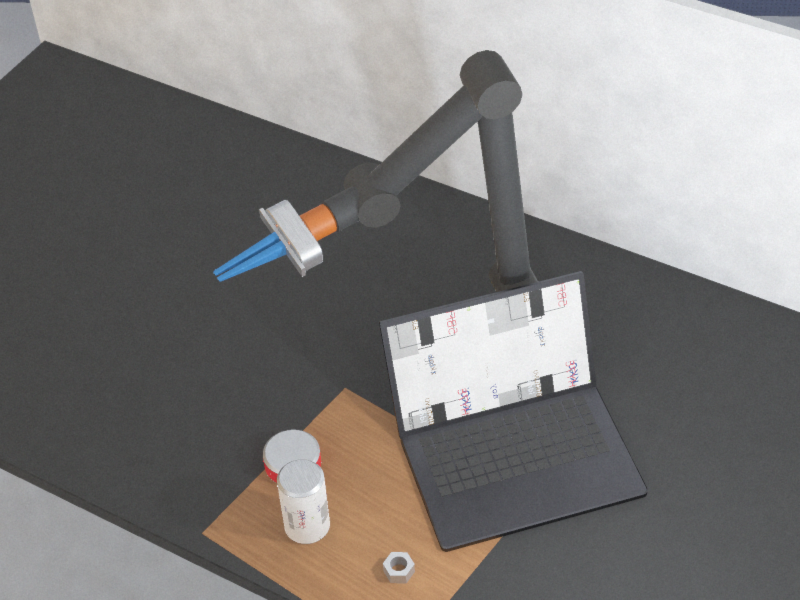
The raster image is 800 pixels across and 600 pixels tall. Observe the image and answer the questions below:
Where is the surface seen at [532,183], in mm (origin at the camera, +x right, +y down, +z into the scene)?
(223, -196, 2639)

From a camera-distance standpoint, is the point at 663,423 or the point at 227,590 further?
the point at 227,590

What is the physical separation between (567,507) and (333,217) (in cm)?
53.7

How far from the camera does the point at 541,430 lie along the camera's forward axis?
2.363 m

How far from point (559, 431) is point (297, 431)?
0.394m

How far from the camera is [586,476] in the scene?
230.3 centimetres

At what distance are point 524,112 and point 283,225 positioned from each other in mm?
527

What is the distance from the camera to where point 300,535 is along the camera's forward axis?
88.09 inches

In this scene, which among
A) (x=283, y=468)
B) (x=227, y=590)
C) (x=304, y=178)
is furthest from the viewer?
(x=227, y=590)

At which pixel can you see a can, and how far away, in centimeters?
(303, 501), 217.6 centimeters

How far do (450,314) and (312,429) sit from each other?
287 millimetres

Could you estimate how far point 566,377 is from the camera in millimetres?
2398

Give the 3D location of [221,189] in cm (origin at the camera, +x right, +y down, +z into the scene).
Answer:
(-31.5, -19.5, 276.9)

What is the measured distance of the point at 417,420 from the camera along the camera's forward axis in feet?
7.745

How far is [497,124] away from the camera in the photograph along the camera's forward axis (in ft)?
7.010

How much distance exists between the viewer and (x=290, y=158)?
2.817 m

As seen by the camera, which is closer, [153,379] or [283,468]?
[283,468]

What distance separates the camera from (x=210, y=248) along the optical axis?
267.1cm
